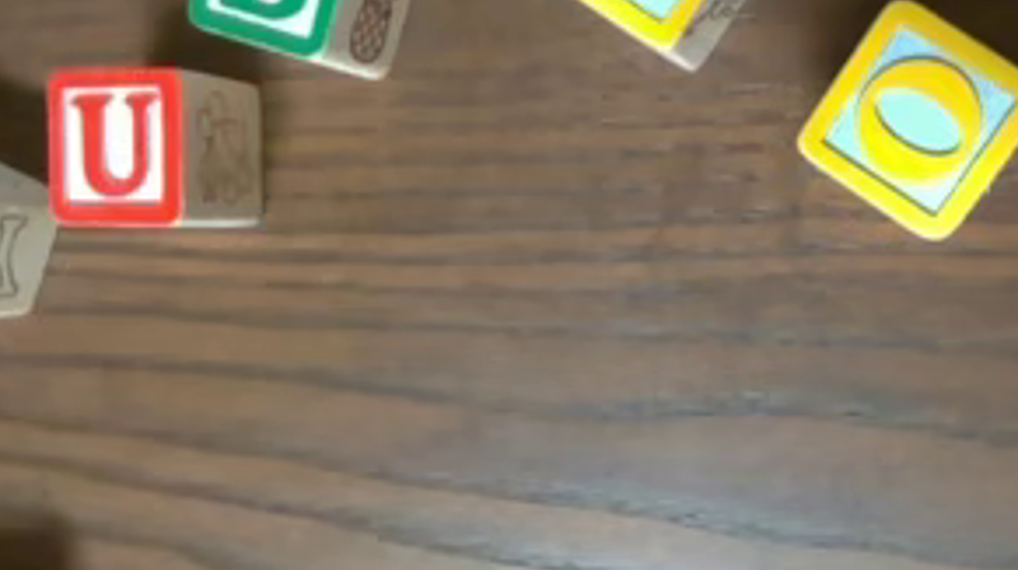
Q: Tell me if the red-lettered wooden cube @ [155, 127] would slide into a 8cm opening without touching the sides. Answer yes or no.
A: yes
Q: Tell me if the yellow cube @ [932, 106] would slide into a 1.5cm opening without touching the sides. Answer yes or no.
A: no
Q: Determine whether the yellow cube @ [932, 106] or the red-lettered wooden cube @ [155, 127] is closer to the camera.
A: The yellow cube, by the look of it.
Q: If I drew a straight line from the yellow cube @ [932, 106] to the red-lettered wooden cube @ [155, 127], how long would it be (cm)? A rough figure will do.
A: Close to 14cm.
